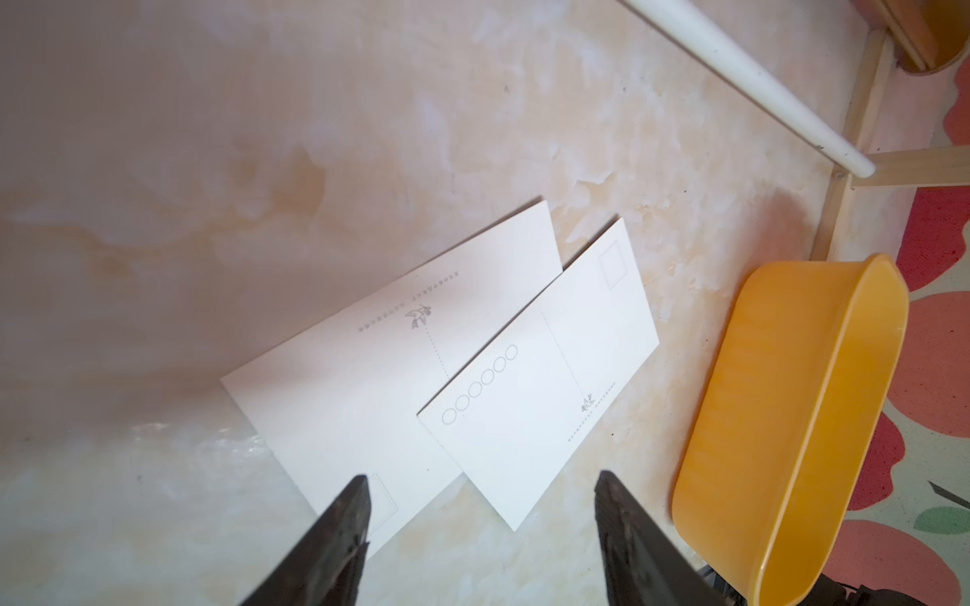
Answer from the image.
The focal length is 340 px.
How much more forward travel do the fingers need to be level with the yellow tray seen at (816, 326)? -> Around 11.8 centimetres
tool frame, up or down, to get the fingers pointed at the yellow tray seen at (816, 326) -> Down
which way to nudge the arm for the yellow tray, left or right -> Right
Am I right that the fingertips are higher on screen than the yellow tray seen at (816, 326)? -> No
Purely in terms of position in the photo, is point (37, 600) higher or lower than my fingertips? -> Lower
